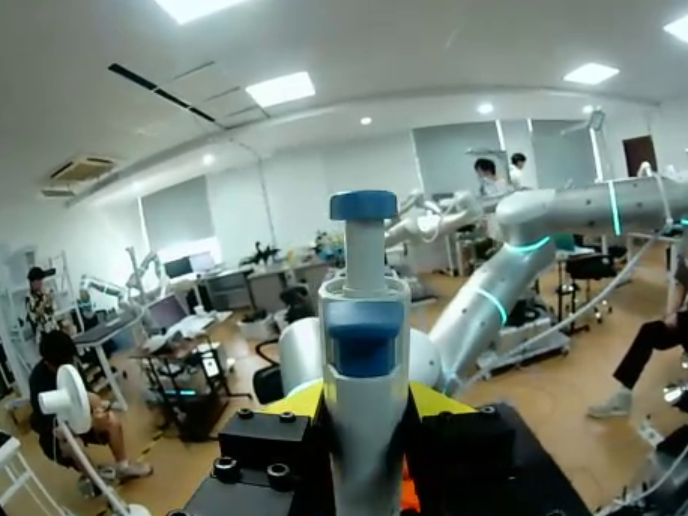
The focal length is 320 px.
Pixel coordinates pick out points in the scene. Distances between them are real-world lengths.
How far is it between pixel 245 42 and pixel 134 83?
2.917 feet

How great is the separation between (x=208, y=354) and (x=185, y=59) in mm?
2429

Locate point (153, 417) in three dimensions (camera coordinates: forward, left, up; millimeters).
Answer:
(2161, 1679, -1370)

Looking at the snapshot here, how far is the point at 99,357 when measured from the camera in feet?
7.24

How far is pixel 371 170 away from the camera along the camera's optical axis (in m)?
5.13

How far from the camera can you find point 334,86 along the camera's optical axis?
298.0 centimetres

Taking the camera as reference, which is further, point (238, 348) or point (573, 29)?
point (238, 348)

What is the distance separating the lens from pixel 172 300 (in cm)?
216.6

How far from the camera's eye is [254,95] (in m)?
2.66

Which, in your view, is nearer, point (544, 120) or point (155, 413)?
point (155, 413)

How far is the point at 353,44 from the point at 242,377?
3103mm

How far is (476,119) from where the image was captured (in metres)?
4.73

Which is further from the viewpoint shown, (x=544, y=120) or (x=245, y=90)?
(x=544, y=120)

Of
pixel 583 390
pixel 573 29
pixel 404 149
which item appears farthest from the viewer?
pixel 404 149

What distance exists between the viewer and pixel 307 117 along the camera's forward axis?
3.53m

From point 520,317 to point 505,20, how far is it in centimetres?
234.3

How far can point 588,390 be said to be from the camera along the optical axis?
1.45 m

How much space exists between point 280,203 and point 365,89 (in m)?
2.58

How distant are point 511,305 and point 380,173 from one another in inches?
191.52

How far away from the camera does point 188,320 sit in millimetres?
2163

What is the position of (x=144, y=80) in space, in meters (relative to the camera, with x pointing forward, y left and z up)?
(1.748, 1.493, 1.315)

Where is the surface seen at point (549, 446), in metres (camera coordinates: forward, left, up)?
(1.181, -1.045, -0.978)

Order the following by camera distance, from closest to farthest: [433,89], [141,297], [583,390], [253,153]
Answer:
[583,390]
[141,297]
[433,89]
[253,153]
